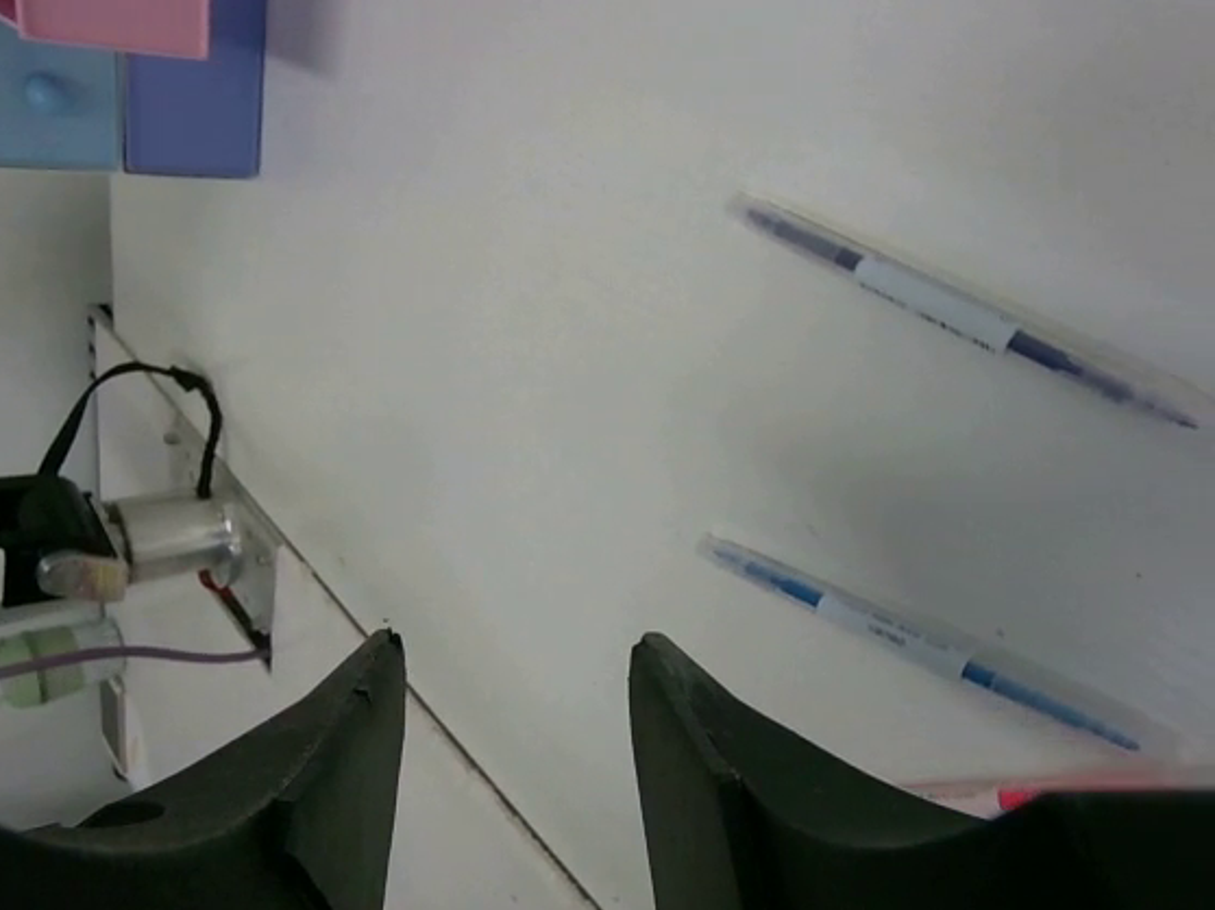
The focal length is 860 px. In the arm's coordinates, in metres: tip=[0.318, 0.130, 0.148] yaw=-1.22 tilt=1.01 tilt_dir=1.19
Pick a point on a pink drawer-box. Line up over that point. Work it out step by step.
Pink drawer-box: pixel (153, 29)
Where the gripper would land: (939, 507)
Gap right in the image ≈ -0.311 m
Gap up in the image ≈ 0.174 m
Image right, in the arm's axes = (cos(yaw), sin(yaw)) = (cos(-1.22), sin(-1.22)) = (0.344, -0.939)
Image up, in the arm's axes = (-sin(yaw), cos(yaw)) = (0.939, 0.344)
Move = gap right × image right + gap up × image up = -0.311 × (0.344, -0.939) + 0.174 × (0.939, 0.344) = (0.056, 0.352) m
Target = tip + move = (0.318, 0.130) + (0.056, 0.352) = (0.374, 0.482) m
Length of the move = √(0.056² + 0.352²) = 0.356 m
Already lined up (within 0.02 m)? 0.356 ≥ 0.02, so no
